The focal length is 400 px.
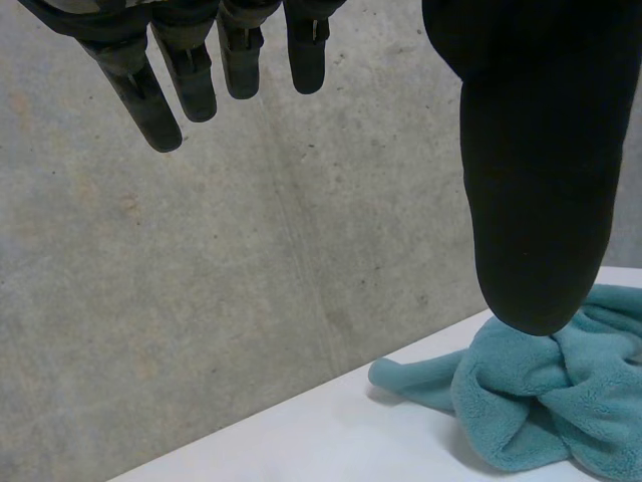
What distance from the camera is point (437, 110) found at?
81.0 cm

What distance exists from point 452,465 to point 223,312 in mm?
419

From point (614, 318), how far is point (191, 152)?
63.9 centimetres

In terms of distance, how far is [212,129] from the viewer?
670mm

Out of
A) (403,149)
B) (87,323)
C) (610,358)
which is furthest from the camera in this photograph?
(403,149)

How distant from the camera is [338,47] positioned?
2.427 ft

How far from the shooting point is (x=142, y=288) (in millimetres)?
639

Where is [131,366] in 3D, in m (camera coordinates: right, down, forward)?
(-0.309, 0.198, 0.635)

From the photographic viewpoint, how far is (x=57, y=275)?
0.60m

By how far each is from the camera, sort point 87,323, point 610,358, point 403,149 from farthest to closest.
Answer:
point 403,149 > point 87,323 > point 610,358

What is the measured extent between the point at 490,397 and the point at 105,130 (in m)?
0.65

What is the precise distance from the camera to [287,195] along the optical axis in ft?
2.34

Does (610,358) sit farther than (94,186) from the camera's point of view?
No

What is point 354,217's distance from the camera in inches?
29.73

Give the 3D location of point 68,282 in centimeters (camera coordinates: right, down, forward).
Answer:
(-39.2, 5.9, 60.5)

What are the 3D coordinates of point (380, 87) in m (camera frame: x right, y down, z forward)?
(0.115, -0.306, 0.768)

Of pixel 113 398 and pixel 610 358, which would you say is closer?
pixel 610 358

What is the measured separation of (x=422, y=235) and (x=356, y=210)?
154 millimetres

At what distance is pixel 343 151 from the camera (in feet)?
2.45

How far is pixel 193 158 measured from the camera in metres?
0.66

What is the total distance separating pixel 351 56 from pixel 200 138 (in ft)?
1.08

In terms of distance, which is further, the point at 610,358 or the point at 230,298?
the point at 230,298

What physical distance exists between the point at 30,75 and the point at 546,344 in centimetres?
78.1
